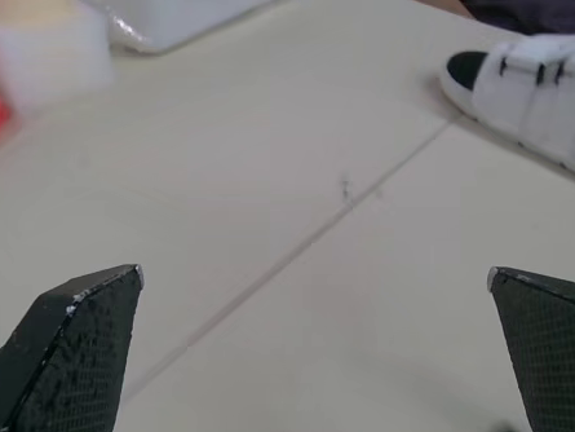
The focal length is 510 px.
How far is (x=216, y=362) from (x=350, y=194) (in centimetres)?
14.5

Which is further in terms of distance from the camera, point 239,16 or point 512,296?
point 239,16

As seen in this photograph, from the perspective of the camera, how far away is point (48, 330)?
2.53 inches

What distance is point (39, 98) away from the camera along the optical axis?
1.199ft

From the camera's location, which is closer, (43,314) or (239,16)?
(43,314)

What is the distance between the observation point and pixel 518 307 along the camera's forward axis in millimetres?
90

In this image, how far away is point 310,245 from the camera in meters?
0.278

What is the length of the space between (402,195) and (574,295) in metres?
0.248

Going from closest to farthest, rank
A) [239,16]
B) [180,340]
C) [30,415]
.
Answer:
[30,415] → [180,340] → [239,16]

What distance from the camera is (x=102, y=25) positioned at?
0.381m

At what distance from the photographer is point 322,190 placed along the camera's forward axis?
31.7 centimetres

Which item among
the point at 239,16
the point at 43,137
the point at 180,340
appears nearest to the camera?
the point at 180,340

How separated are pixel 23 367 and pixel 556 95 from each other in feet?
1.243

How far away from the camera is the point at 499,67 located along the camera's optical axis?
1.238 ft

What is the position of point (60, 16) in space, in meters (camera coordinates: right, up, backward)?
(-0.163, 0.143, -0.363)

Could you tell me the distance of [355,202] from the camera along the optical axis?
312mm

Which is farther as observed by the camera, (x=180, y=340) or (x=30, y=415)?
(x=180, y=340)

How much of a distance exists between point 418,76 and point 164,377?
35.6 centimetres

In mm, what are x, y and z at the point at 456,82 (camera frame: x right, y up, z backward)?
(132, 104, -405)

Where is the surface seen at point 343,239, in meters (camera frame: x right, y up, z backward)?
(0.031, -0.014, -0.285)

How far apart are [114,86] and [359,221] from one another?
22.9cm

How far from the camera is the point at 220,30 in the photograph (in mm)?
494

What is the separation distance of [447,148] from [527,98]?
0.065 metres
